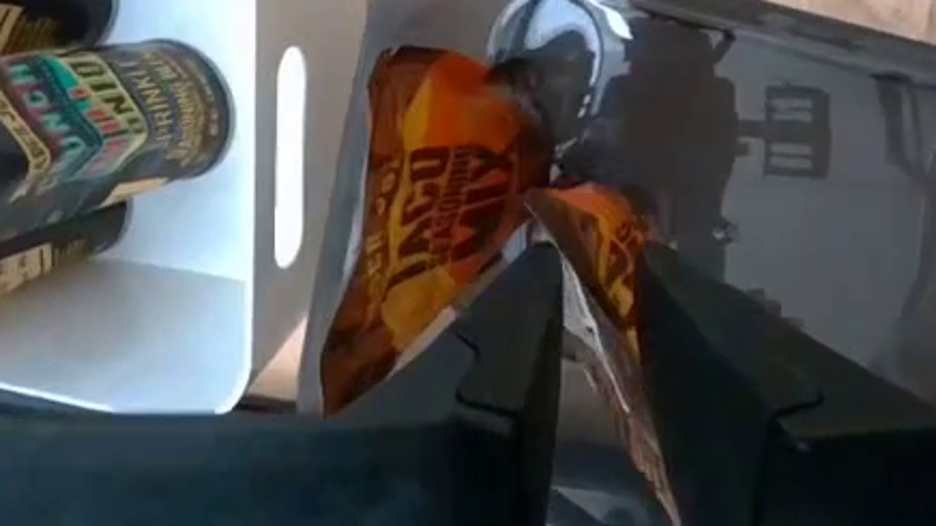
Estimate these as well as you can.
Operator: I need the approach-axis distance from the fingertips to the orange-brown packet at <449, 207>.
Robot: About 52 millimetres.
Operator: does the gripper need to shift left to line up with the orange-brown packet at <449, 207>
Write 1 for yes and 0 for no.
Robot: 1
